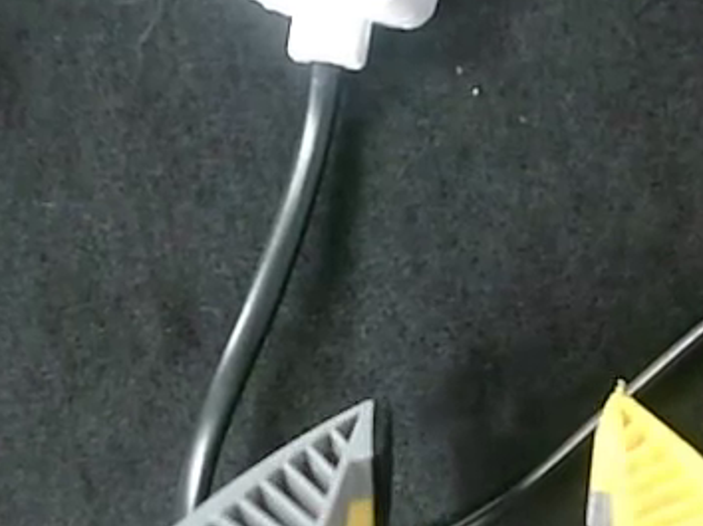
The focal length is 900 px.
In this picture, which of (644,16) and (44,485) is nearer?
(644,16)

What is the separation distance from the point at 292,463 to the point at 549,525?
4.3cm

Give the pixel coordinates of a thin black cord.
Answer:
[690,342]

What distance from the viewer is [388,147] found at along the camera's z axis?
14.2cm

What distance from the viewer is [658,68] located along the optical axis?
0.13 metres

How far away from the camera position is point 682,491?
9.8 centimetres

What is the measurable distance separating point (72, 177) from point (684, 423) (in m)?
0.11

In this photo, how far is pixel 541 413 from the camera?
13.1cm

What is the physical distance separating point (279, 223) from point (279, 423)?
33 mm

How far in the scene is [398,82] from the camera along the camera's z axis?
0.14 metres

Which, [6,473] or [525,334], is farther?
[6,473]

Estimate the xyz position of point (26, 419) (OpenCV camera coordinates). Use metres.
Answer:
(-0.058, 0.028, 0.167)

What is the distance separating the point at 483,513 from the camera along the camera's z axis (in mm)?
133

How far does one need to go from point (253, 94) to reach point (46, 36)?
0.141 feet

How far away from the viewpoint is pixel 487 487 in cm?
13.4

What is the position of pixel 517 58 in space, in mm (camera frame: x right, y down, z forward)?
(25, -31, 135)

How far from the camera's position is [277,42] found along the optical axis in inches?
5.91

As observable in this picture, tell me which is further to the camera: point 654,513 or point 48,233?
point 48,233
